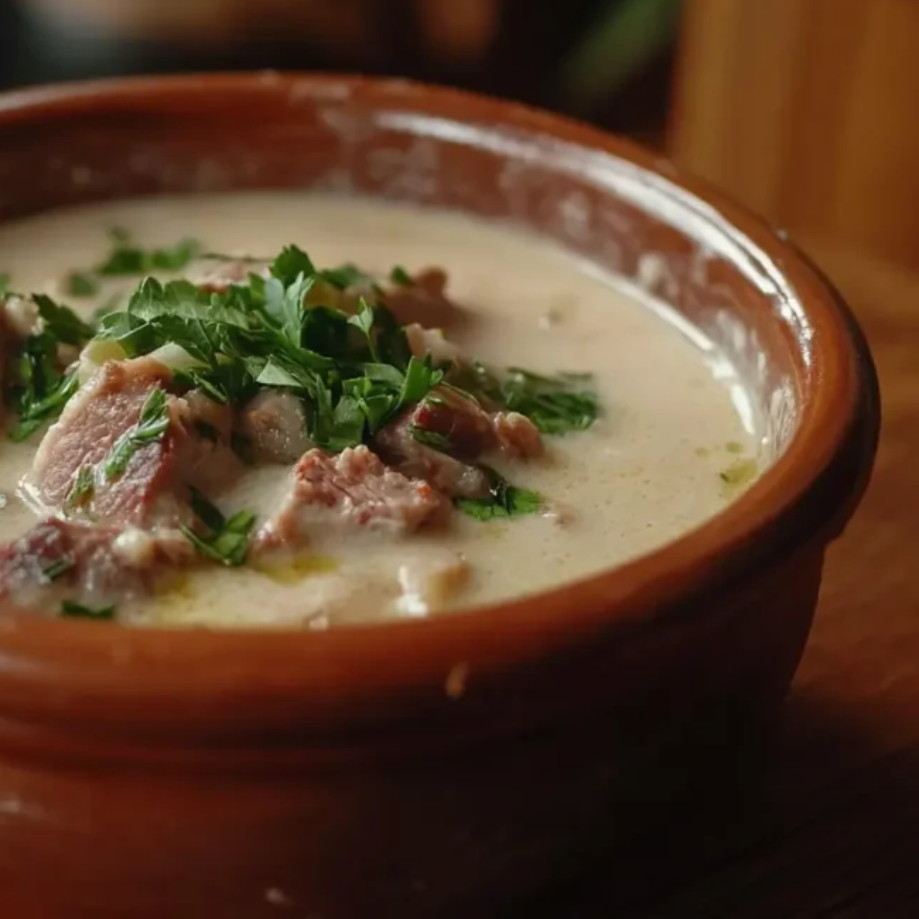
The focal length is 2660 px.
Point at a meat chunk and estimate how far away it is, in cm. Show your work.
Position in the image: (132, 448)
Opposite edges: (28, 477), (229, 424)
Size in the image = sqrt((229 - 28)^2 + (477 - 424)^2) = 208 px
Real size: about 2.7 cm
Depth = focal length * real size / size in the image = 2660 * 2.7 / 208 = 34.5 cm
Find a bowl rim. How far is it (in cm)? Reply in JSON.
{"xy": [207, 663], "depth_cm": 27.8}
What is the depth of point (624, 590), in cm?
28.7
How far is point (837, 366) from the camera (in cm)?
33.3
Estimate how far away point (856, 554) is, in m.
0.397
